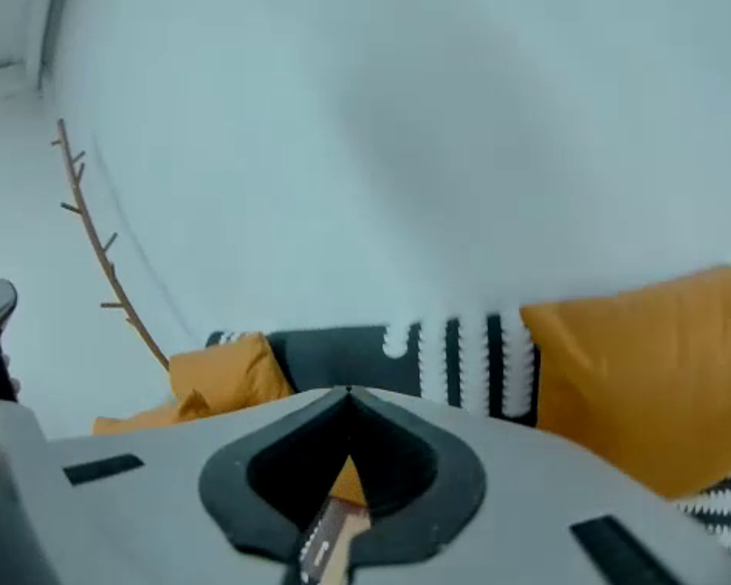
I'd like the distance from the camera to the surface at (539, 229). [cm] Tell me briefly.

The camera is separated from the surface at (539, 229) by 28.8 cm.

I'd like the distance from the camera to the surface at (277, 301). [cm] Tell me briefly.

The camera is separated from the surface at (277, 301) by 54.8 cm.

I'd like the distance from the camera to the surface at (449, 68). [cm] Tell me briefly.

The camera is separated from the surface at (449, 68) by 21.1 cm.

